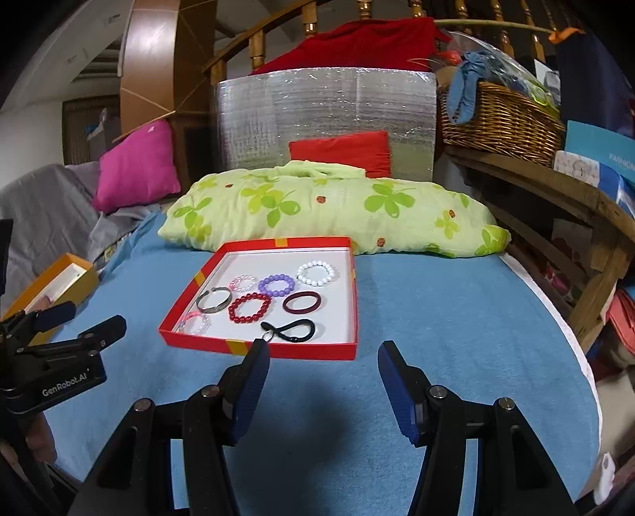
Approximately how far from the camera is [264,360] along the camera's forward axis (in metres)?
0.112

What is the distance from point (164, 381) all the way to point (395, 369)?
286 mm

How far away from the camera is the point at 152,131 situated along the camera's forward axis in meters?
0.661

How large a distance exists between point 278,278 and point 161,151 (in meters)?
0.781

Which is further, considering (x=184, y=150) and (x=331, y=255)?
(x=184, y=150)

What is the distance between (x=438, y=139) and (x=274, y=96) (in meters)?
0.730

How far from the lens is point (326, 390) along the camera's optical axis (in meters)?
0.240

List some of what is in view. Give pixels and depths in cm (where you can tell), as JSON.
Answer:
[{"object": "white bead bracelet", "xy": [316, 274]}, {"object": "dark maroon bangle", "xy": [302, 303]}, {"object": "black looped cord", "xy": [292, 332]}, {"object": "red tray", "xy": [278, 349], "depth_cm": 26.9}, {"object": "purple bead bracelet", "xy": [277, 285]}, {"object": "blue carton", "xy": [599, 145]}]

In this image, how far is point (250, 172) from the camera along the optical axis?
2.163ft

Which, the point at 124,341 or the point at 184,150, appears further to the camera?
the point at 184,150

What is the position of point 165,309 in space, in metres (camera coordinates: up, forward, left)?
(-0.051, 0.359, 0.271)

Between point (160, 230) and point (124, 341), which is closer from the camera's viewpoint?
point (124, 341)

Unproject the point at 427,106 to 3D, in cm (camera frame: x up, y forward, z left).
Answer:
(70.1, 73.8, -42.8)

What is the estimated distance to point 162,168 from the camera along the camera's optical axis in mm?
695

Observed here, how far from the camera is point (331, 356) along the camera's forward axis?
0.885 ft

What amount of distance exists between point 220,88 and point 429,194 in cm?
103.9

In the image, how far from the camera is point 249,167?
3.416 feet

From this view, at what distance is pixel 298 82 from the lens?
2.552ft
